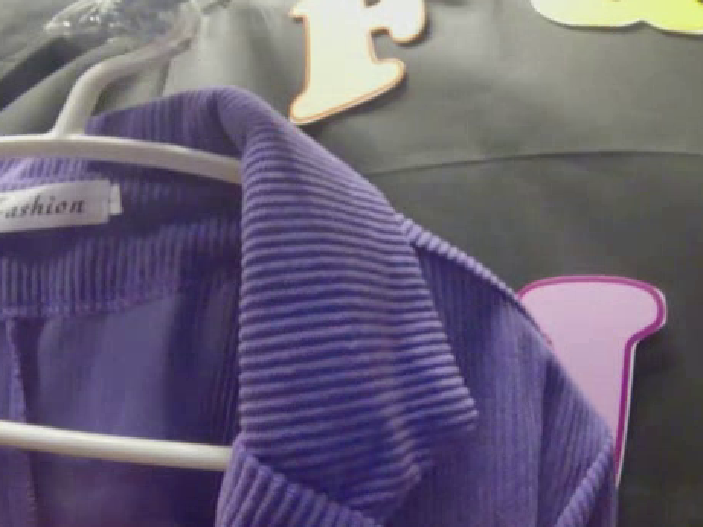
Q: What is the depth value of point [592, 492] in cm?
A: 15 centimeters.
Q: Hey, which is nearer the camera, point [211, 154] or point [310, 11]?
A: Point [211, 154].
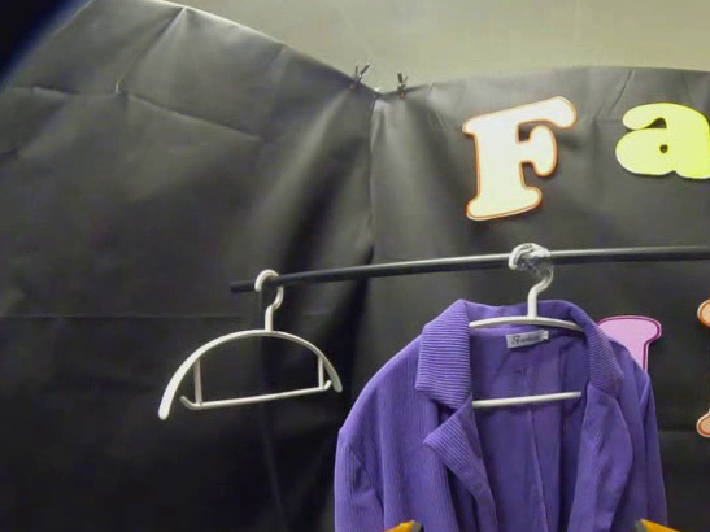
Q: What is the depth value of point [404, 283] in cm?
A: 89 centimeters.
Q: Hey, which is nearer the camera, point [506, 482] or point [602, 317]?
A: Point [506, 482].
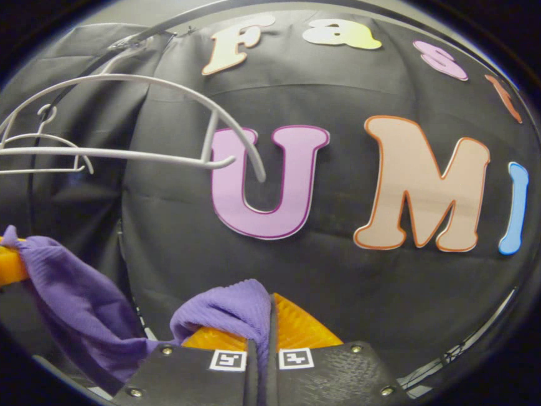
Q: What is the depth value of point [380, 258] in cm?
A: 37 centimeters.
Q: Hey, which is nearer the camera, point [310, 90] or point [264, 342]?
A: Point [264, 342].
